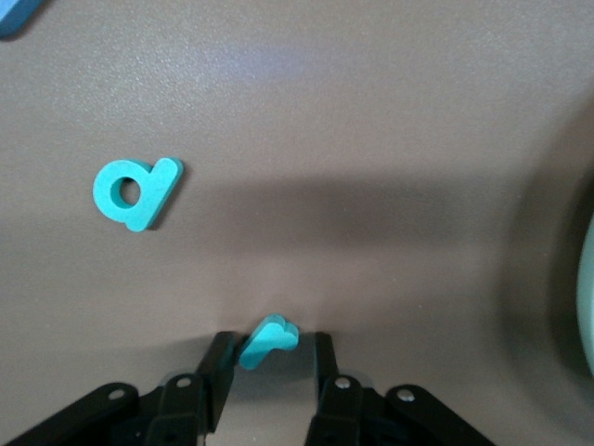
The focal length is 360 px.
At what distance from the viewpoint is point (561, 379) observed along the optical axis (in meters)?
0.163

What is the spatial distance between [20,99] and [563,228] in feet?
0.717

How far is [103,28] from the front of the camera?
128 mm

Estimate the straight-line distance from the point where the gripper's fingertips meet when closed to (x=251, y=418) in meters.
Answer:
0.032

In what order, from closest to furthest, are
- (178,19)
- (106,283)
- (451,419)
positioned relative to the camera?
(451,419) < (178,19) < (106,283)

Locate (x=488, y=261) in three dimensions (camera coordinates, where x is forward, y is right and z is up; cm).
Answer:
(15.0, 8.0, -1.6)

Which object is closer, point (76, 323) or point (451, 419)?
point (451, 419)

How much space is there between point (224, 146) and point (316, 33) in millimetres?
53

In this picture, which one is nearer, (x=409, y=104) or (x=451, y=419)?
(x=451, y=419)

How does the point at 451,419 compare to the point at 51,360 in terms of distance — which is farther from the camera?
the point at 51,360

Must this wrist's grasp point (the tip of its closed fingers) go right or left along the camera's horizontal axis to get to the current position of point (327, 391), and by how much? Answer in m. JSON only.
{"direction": "right", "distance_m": 0.020}

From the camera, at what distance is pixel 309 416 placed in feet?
0.544

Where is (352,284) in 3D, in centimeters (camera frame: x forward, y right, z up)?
(15.2, 2.2, -2.6)

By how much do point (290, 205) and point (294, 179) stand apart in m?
0.011

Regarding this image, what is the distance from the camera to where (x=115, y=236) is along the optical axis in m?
0.144

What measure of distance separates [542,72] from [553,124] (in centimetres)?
2.0

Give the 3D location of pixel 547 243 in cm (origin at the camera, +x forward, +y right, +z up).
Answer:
(14.9, 10.4, -0.8)

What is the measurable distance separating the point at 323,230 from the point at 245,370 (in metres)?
0.072

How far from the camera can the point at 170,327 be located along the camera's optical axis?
0.154 metres

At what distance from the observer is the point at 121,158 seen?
13.8 centimetres

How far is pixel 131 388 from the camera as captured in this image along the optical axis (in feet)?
0.370

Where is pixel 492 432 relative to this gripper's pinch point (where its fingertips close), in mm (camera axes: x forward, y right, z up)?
(5, 103, -39)

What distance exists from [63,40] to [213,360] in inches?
5.06

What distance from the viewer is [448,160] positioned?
14.2 cm

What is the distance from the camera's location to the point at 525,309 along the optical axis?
0.509 ft

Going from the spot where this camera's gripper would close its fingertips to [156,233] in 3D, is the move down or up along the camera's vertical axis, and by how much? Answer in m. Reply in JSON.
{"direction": "up", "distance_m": 0.056}

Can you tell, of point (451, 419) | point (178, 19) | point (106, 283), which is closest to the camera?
point (451, 419)
